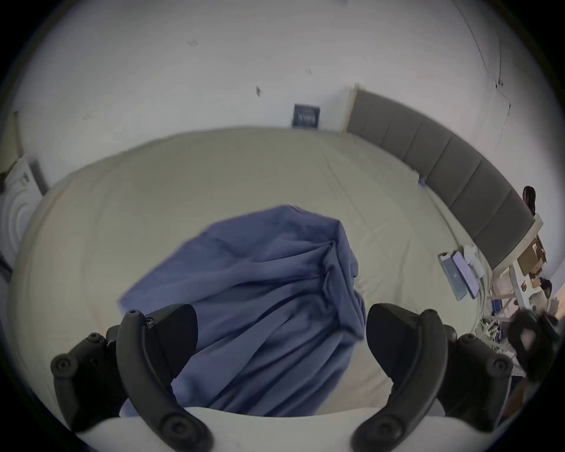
Query: Camera distance of the spot at pixel column 259, row 307? (Unit: centimeters)
Result: Maybe 20.1 cm.
Query: depth check: the spot at pixel column 241, row 204 beyond the spot at pixel column 165, row 266? True or false?
Result: true
Query: the depth at the spot at pixel column 413, row 235? (Unit: centimeters)
Result: Around 37.0 cm.
Query: How far is the spot at pixel column 262, row 322 located from the spot at pixel column 241, row 204? (Unit: centimeters)
Result: I get 25.3 cm.
Query: How far from the camera would you say the spot at pixel column 241, row 148 is? (Unit: centimeters)
Result: That's 58.3 cm.
Query: What's the distance to the spot at pixel column 297, row 86 from the camera position? (Unit: centimeters)
Result: Roughly 71.8 cm.
Query: Please compute the straight-line distance between the spot at pixel column 259, row 307 and the spot at pixel column 413, row 235. (Unit: centimeters)
Result: I get 43.4 cm.
Query: Can you tell how far the spot at pixel column 262, row 322 is from the camera? (Unit: centimeters)
Result: Looks like 18.5 cm.
